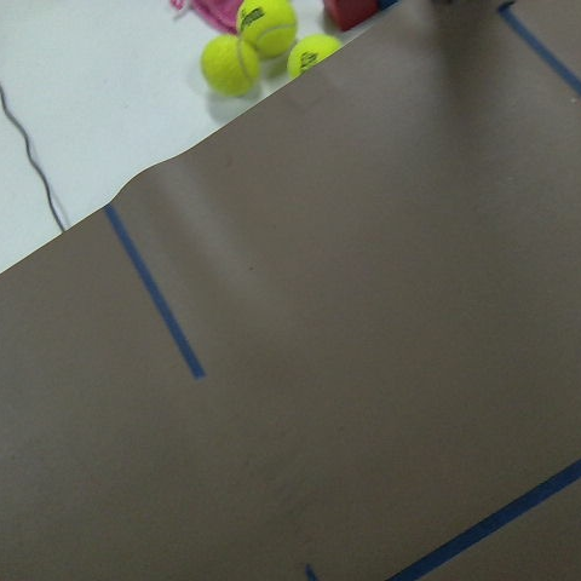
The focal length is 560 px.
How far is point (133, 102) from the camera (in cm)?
68.3
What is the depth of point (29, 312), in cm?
50.7
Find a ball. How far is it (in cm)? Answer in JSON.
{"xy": [229, 59], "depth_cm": 60.8}
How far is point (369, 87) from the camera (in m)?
0.502
